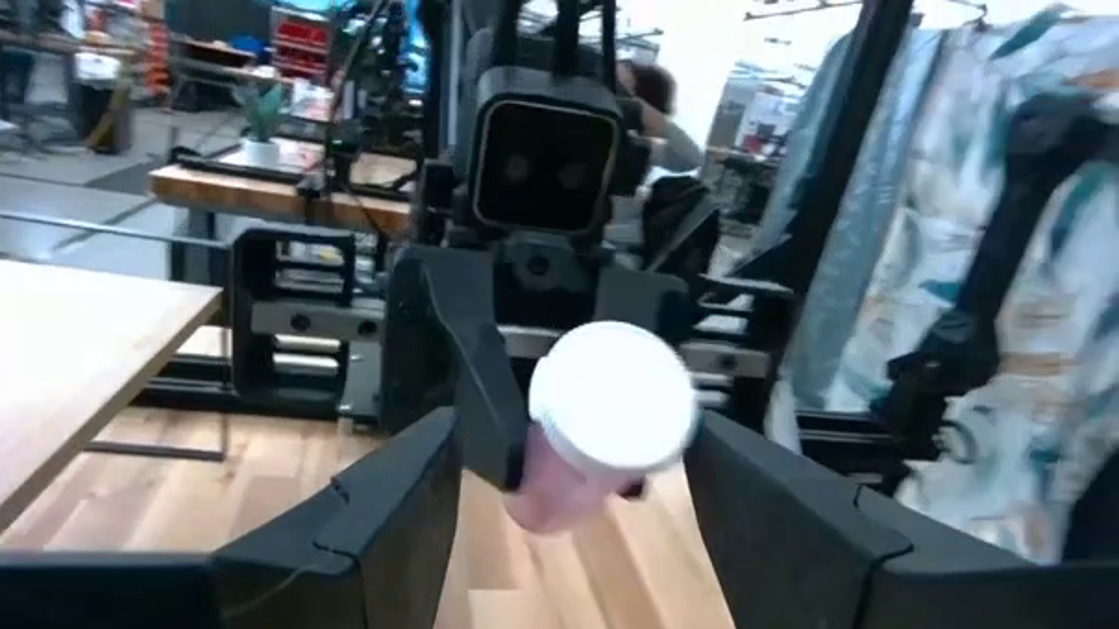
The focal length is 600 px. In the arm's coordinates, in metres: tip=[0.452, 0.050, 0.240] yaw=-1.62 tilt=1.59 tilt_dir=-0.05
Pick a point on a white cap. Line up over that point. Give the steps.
White cap: pixel (614, 396)
Where the gripper would land: (586, 438)
Gap right in the picture ≈ 0.002 m
Gap up in the picture ≈ -0.008 m (measured parallel to the ground, though from here the point appears above the landing spot)
Picture right, in the arm's axes = (cos(yaw), sin(yaw)) = (cos(-1.62), sin(-1.62)) = (-0.049, -0.999)
Picture up, in the arm's axes = (-sin(yaw), cos(yaw)) = (0.999, -0.049)
Move = gap right × picture right + gap up × picture up = 0.002 × (-0.049, -0.999) + (-0.008) × (0.999, -0.049) = (-0.008, -0.002) m
New position = tip + move = (0.452, 0.050) + (-0.008, -0.002) = (0.444, 0.048) m
Length of the move = √((-0.008)² + (-0.002)²) = 0.008 m
Lined up before the move (within 0.02 m)? 0.008 < 0.02, so yes
